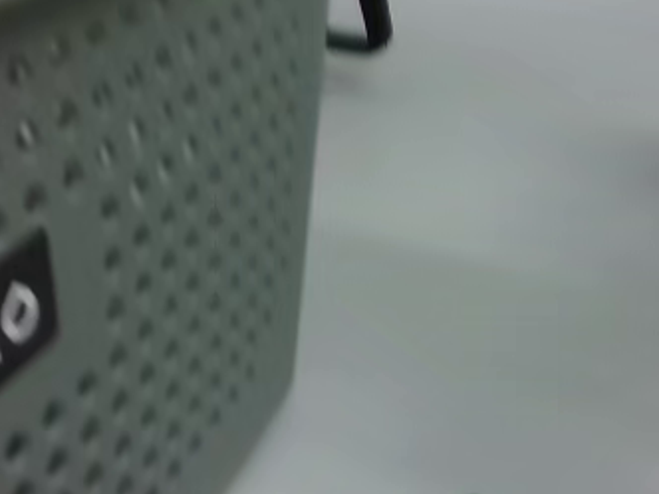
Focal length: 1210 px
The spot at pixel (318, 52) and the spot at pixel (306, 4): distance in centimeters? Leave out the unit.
1.8

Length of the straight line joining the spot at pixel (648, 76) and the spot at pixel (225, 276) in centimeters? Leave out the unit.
40.5

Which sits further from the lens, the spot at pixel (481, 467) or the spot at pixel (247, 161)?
spot at pixel (481, 467)

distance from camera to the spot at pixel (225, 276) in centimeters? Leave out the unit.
26.8

